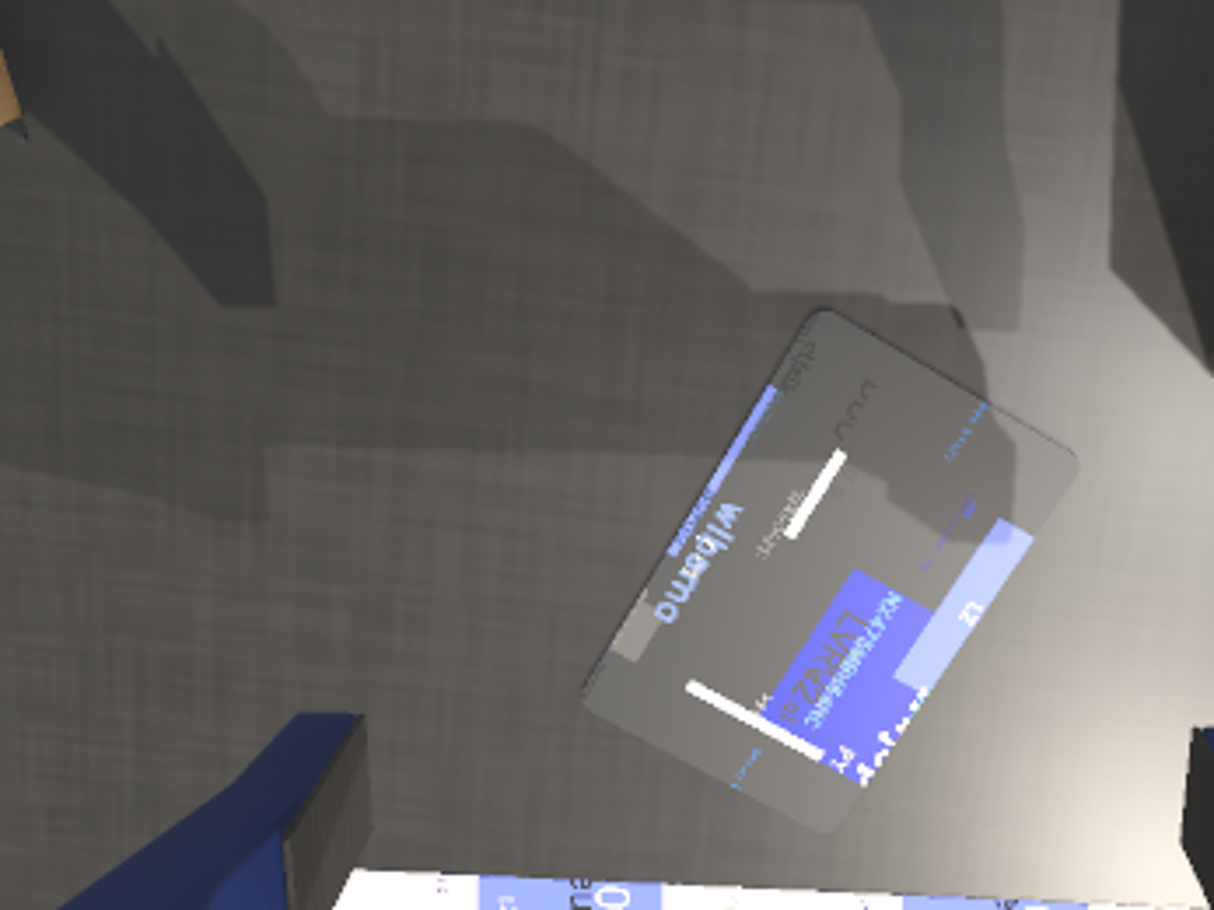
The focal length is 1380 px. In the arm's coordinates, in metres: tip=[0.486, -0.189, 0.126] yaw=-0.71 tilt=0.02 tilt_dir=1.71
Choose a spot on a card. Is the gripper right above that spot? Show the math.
Card: pixel (827, 572)
Going straight down, the gripper lands at: (787, 580)
Error right in the image: about 0.007 m
Error up in the image: about 0.002 m
Image right, in the arm's axes = (cos(yaw), sin(yaw)) = (cos(-0.71), sin(-0.71)) = (0.758, -0.652)
Image up, in the arm's axes = (-sin(yaw), cos(yaw)) = (0.652, 0.758)
Move = error right * image right + error up * image up = 0.007 * (0.758, -0.652) + 0.002 * (0.652, 0.758) = (0.007, -0.003) m
New position = tip + move = (0.486, -0.189) + (0.007, -0.003) = (0.493, -0.192) m
Length of the move = sqrt(0.007^2 + (-0.003)^2) = 0.008 m
Lined up (within 0.02 m)? 0.008 < 0.02, so yes
